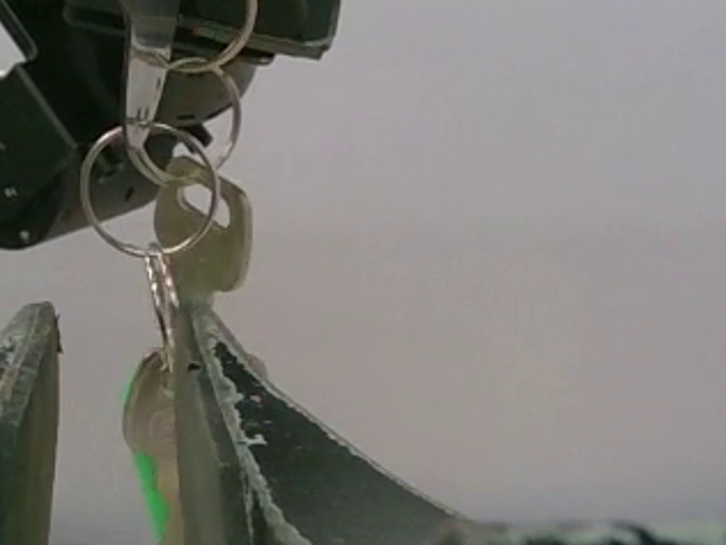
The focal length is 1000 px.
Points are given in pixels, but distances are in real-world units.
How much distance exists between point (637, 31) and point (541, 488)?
0.390 meters

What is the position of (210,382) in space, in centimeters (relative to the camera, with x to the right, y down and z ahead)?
(-1.7, 1.2, 11.3)

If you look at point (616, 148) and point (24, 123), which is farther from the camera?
point (616, 148)

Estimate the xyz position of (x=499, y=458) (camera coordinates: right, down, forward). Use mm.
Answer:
(109, 155, 899)

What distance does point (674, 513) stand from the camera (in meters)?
0.962

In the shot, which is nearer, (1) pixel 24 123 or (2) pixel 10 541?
(2) pixel 10 541

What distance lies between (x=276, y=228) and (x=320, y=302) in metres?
0.072

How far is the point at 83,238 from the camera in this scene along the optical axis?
74.4 centimetres

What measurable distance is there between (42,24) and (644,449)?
29.15 inches

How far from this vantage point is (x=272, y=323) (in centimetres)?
82.4

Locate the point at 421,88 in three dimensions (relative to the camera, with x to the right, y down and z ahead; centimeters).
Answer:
(4.2, -14.0, 77.4)

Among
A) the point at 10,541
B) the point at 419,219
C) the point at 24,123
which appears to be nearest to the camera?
the point at 10,541

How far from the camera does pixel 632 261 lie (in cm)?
86.9

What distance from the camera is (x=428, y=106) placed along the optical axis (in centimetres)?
78.0

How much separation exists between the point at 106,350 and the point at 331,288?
0.186 meters

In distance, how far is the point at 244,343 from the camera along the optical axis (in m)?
0.806

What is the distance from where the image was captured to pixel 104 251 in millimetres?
752

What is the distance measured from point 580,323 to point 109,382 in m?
0.389

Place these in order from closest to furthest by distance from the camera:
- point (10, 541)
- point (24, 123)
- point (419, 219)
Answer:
1. point (10, 541)
2. point (24, 123)
3. point (419, 219)

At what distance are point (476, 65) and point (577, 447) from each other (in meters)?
0.345

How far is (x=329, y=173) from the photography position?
77.7cm

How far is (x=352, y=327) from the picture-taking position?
82.5cm
